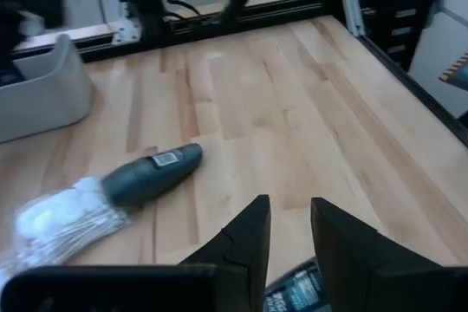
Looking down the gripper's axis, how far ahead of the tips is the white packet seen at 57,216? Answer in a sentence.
Only counting the approach direction, the white packet seen at 57,216 is forward of the fingertip plane by 14.4 cm.

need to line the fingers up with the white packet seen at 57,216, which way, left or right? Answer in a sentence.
To bring the tool in line with the white packet seen at 57,216, nudge it left.

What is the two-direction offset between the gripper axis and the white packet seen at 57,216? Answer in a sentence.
To center the white packet seen at 57,216 on the tool axis, the gripper moves 21.8 cm left and 9.3 cm down.

